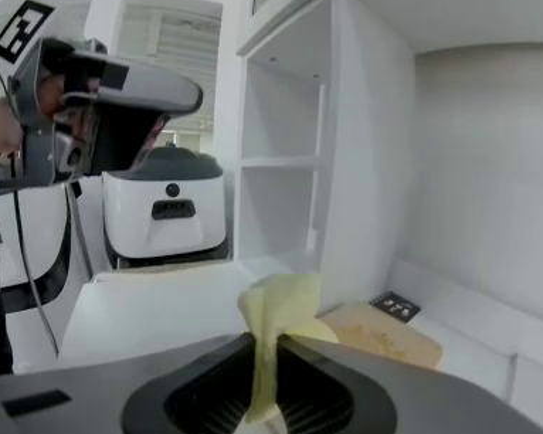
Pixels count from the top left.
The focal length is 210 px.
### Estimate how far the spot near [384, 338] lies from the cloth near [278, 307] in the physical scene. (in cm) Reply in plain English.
In the real scene, the cloth near [278, 307] and the spot near [384, 338] are separated by 21.9 centimeters, point to point.

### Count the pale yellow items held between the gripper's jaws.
There is one pale yellow item in the jaws.

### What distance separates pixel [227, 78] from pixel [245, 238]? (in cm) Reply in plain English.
In the real scene, pixel [227, 78] and pixel [245, 238] are separated by 117.2 centimeters, point to point.

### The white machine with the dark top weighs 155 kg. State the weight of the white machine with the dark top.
The white machine with the dark top weighs 155 kg.

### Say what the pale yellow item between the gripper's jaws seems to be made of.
Soft fabric

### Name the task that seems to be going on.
Wiping up a spill

